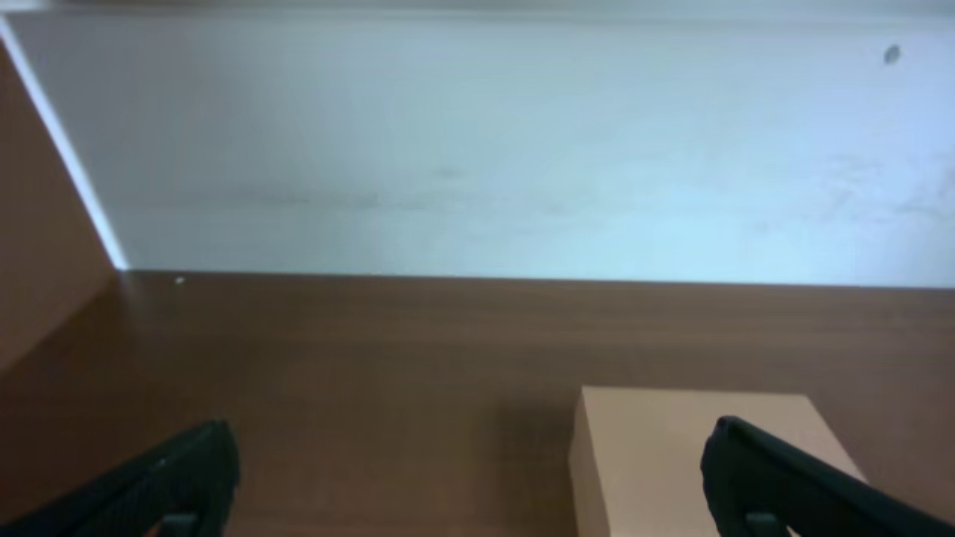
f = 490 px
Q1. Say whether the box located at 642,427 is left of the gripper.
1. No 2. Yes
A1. 1

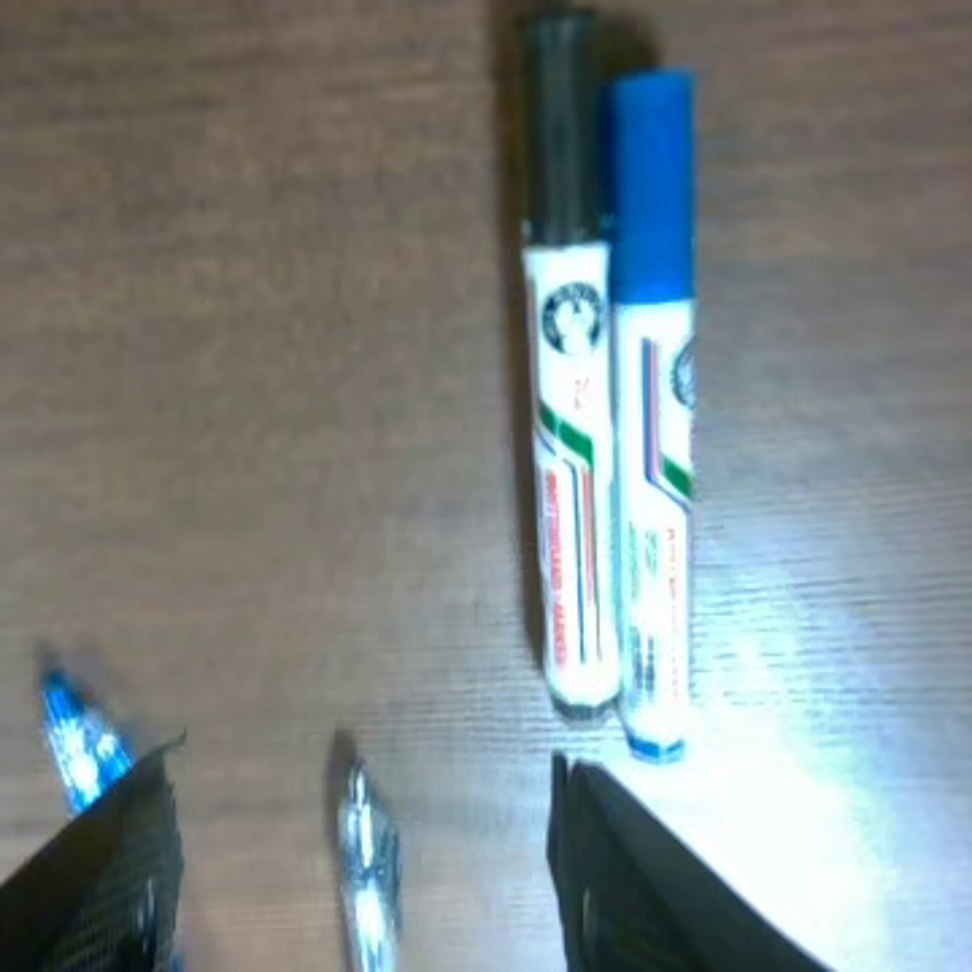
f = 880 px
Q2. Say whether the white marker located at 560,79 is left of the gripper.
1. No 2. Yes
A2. 1

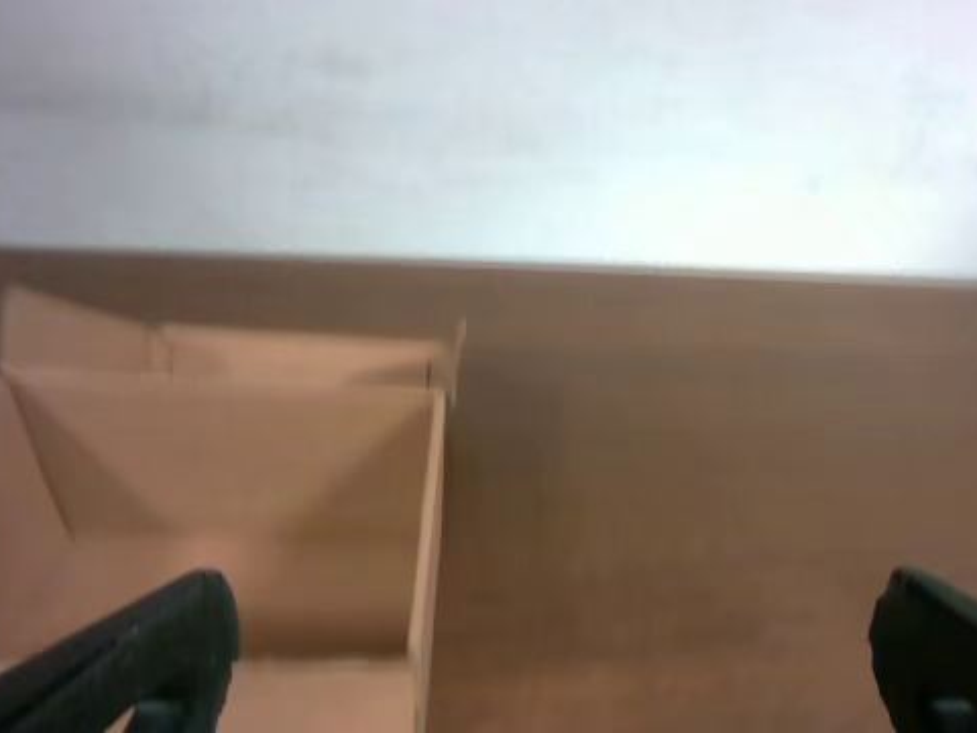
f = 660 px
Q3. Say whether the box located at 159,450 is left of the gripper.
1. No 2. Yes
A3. 2

